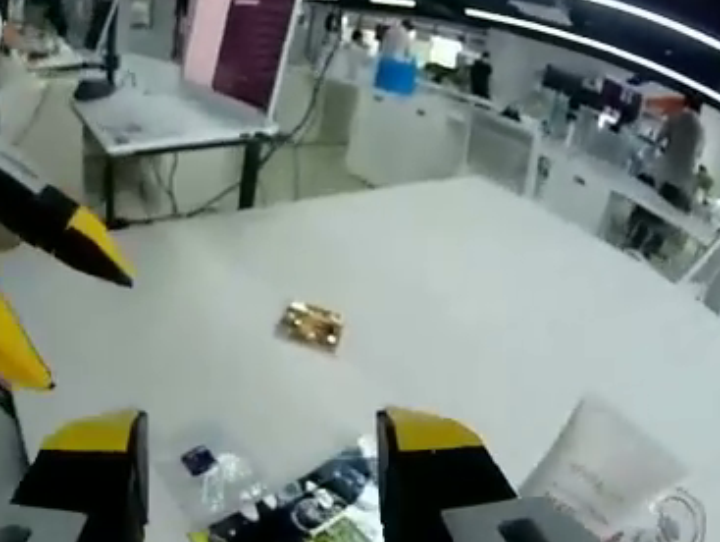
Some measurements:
<question>From this vantage point, how far off is the spot at column 397, row 295?
[A] 94 cm
[B] 53 cm</question>
<answer>[B]</answer>
<question>9.4 cm: is the spot at column 20, row 419 farther than that from the camera?
[A] No
[B] Yes</question>
<answer>[B]</answer>
<question>the spot at column 269, row 173 vs the spot at column 507, row 436, which is further away
[A] the spot at column 269, row 173
[B] the spot at column 507, row 436</question>
<answer>[A]</answer>
<question>Which is nearer to us in this shot, the spot at column 522, row 311 or the spot at column 144, row 38?
[A] the spot at column 522, row 311
[B] the spot at column 144, row 38</question>
<answer>[A]</answer>
<question>Depth to the spot at column 454, row 232, please.
[A] 43 cm
[B] 77 cm
[C] 24 cm</question>
<answer>[B]</answer>
<question>I'm wondering how far the spot at column 269, row 173 is from the spot at column 144, row 38.
[A] 60 cm
[B] 283 cm
[C] 169 cm
[D] 101 cm</question>
<answer>[B]</answer>
